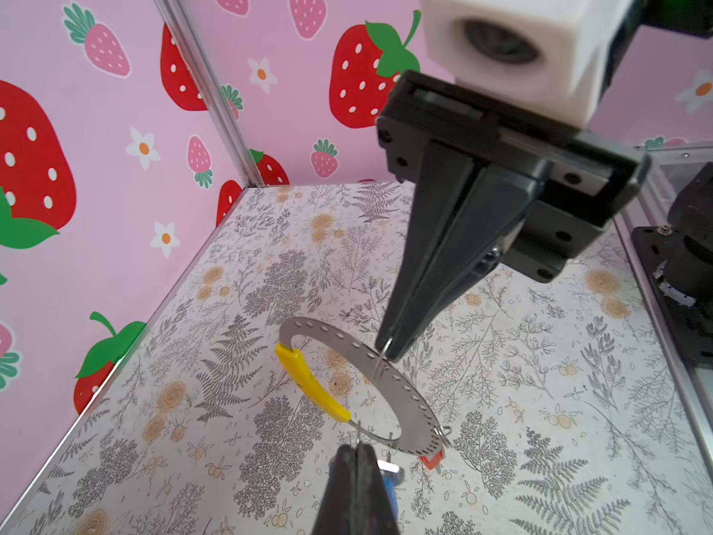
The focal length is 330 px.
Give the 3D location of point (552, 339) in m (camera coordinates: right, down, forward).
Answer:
(0.237, 0.082, 0.393)

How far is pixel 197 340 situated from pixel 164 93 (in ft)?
1.420

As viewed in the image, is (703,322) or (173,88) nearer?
(703,322)

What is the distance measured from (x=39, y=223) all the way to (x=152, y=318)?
0.208 m

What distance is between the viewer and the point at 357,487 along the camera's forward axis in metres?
0.073

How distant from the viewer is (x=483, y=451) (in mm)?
330

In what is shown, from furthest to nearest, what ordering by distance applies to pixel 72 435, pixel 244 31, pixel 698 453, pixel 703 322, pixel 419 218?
pixel 244 31, pixel 72 435, pixel 703 322, pixel 698 453, pixel 419 218

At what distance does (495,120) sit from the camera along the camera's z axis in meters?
0.129

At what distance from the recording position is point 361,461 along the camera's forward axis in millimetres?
81

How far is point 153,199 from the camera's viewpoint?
59.1 cm

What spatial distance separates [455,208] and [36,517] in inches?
22.35

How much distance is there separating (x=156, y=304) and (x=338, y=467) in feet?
2.075

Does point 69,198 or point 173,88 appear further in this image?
point 173,88

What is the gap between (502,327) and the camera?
41.5cm

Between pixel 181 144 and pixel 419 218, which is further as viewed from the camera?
pixel 181 144

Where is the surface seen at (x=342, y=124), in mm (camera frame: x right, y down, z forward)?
(-31, -279, 694)

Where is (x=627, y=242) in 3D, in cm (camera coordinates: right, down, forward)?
(38.2, -3.3, 46.0)

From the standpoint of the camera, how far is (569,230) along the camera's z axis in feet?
0.453

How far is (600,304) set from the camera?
16.12 inches

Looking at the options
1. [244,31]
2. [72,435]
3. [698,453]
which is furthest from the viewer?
[244,31]

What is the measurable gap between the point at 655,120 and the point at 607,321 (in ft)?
1.269

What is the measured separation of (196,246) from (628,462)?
0.735 metres

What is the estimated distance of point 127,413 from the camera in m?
0.444
